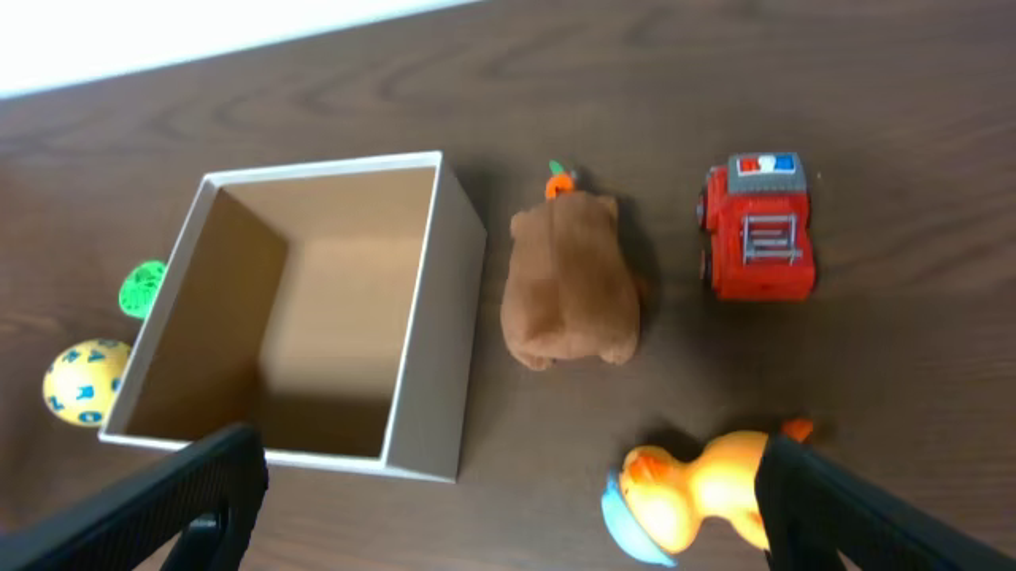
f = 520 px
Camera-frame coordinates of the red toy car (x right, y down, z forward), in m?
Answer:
(0.141, -0.047, 0.289)
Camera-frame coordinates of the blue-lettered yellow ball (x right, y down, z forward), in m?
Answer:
(-0.307, 0.064, 0.375)
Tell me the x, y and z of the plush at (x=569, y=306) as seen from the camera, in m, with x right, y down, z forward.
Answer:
(0.037, 0.013, 0.287)
